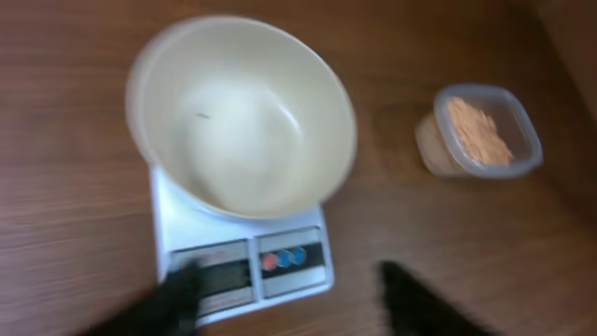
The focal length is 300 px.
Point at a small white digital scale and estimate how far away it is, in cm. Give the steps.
Position in the image: (266, 257)
Edges: (157, 247), (326, 234)
Span in pixels = sqrt((326 - 157)^2 + (247 - 234)^2) = 169 px
True span ≈ 15.3 cm
Distance from the camera = focal length * true span / span in pixels = 300 * 15.3 / 169 = 27.2 cm
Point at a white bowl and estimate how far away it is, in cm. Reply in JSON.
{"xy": [241, 116], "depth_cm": 29.1}
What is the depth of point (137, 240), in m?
0.259
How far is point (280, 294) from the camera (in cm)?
27.2
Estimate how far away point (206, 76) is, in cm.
26.8
